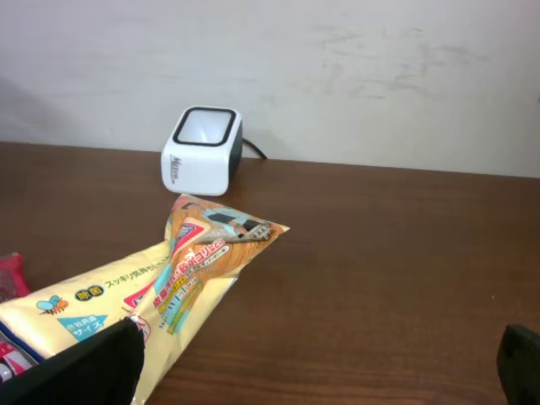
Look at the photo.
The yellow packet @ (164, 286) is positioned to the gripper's left.
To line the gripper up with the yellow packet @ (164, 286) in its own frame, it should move 12 centimetres to the left and 10 centimetres down.
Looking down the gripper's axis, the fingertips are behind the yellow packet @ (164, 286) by 16 centimetres.
